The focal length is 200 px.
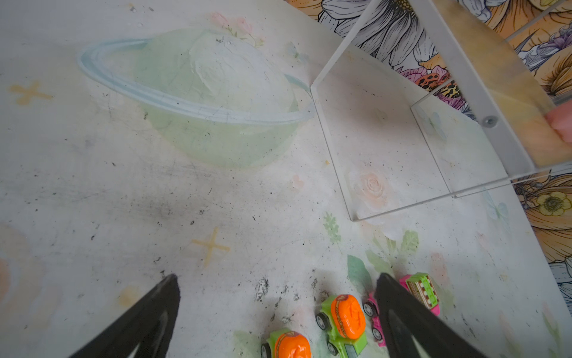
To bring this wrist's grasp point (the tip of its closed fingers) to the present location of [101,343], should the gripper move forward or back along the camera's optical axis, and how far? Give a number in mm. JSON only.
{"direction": "back", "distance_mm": 36}

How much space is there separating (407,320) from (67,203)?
0.713 ft

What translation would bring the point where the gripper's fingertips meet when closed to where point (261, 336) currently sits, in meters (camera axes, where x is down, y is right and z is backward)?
(0.079, -0.014, -0.076)

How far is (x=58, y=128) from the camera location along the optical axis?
0.525ft

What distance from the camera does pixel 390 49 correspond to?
1.577ft

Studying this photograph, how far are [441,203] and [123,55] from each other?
517 millimetres

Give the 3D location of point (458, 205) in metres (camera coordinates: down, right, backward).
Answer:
(0.062, 0.355, -0.396)

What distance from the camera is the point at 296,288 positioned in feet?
0.647

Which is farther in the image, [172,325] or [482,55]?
[482,55]

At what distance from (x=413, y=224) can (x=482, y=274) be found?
0.172 metres

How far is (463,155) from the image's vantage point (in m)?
0.494

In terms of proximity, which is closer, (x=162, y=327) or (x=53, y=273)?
(x=162, y=327)

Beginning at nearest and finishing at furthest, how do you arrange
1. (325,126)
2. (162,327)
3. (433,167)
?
(162,327) < (325,126) < (433,167)

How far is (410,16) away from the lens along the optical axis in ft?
1.379

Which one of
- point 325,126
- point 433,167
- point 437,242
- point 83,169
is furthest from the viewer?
point 433,167

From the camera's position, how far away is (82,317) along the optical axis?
13.0cm

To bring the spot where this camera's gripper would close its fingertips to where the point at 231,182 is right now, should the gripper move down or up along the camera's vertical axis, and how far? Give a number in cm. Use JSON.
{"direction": "up", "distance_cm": 4.1}

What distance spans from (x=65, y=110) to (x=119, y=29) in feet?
0.347

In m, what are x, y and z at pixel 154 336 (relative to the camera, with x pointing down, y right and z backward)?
(0.060, -0.049, -0.079)

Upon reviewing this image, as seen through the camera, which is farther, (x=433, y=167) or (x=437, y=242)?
(x=433, y=167)

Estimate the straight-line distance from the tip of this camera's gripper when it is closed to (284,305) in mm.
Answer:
113

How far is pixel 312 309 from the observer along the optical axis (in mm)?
197

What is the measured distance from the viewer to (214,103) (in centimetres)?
23.3

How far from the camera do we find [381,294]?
93mm

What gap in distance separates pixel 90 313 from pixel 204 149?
141 millimetres

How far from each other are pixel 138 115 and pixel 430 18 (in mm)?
271

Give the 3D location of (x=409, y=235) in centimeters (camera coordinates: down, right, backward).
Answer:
(8.8, 19.6, -30.0)
